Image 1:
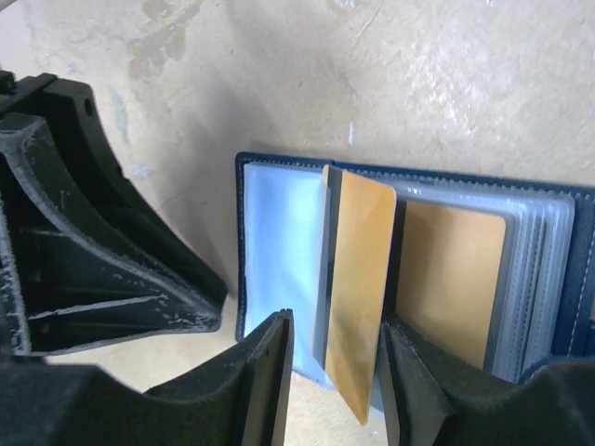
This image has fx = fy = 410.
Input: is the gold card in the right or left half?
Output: right
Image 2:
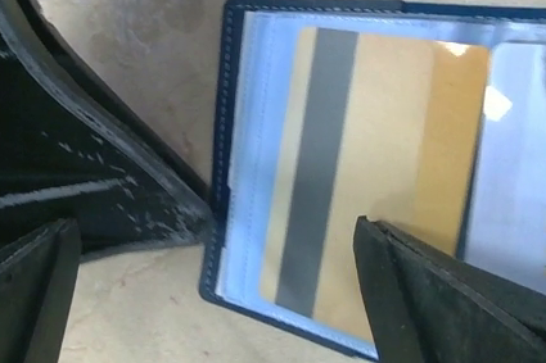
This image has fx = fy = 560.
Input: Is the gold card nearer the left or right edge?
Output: right
